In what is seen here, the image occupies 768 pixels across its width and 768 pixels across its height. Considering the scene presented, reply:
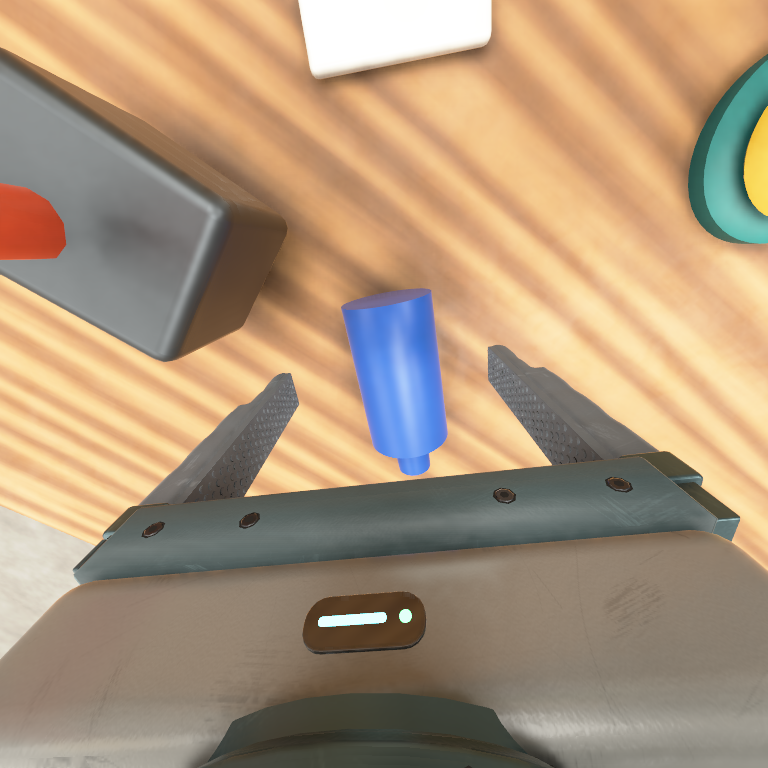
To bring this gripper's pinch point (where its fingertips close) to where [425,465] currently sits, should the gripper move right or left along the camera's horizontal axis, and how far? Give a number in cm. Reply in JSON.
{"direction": "right", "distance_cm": 3.5}

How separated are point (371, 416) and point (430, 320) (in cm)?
9.0

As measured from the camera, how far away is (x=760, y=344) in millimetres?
277

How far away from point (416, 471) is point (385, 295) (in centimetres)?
15.9

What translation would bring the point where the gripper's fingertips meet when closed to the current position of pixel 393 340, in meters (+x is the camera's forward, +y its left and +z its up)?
(0.009, -0.003, 0.025)

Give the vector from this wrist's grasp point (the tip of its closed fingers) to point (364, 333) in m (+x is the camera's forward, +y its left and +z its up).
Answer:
(0.013, 0.017, 0.031)

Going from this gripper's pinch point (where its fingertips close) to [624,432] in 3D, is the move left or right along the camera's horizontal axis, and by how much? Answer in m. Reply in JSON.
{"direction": "right", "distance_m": 0.073}

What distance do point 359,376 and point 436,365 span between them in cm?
6.1

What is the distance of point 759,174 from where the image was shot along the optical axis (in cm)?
20.3

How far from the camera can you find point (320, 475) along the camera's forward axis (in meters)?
0.353

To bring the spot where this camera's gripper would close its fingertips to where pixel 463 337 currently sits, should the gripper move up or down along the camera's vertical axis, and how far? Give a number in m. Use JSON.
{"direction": "up", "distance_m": 0.037}

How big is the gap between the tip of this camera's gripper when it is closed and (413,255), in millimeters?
116

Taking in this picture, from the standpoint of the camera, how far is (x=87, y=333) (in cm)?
29.8

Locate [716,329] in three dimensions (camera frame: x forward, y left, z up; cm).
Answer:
(27.3, -29.1, 4.8)

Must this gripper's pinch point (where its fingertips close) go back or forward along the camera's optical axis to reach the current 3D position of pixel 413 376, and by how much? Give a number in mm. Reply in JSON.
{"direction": "forward", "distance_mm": 22}

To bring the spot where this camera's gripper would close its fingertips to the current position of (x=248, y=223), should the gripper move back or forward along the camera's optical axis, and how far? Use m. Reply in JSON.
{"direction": "back", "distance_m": 0.038}

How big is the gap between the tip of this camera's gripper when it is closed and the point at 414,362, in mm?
28

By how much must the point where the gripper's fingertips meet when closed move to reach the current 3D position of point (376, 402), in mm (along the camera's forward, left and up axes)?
(36, 9, -20)

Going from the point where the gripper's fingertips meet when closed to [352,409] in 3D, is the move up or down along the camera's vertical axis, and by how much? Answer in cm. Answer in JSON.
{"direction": "down", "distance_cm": 3.1}

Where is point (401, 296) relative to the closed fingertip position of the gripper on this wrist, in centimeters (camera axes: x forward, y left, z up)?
(2.6, -1.0, 6.0)
